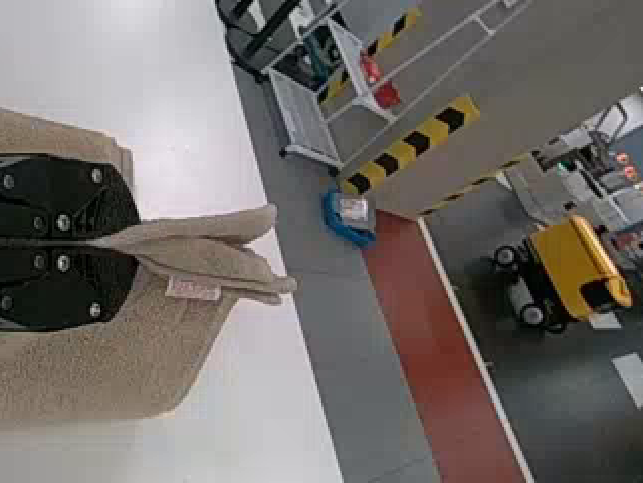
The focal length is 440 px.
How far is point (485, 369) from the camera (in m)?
2.62
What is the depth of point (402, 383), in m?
1.98
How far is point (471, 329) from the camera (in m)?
2.77
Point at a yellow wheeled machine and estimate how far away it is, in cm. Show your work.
Location: (567, 282)
Opposite edges: (542, 231), (580, 320)
Size in the image = sqrt((580 - 542)**2 + (320 - 231)**2) = 97 px
Actual size ~ 74.9 cm
Depth = focal length * actual size / size in the image = 440 * 74.9 / 97 = 339.8 cm
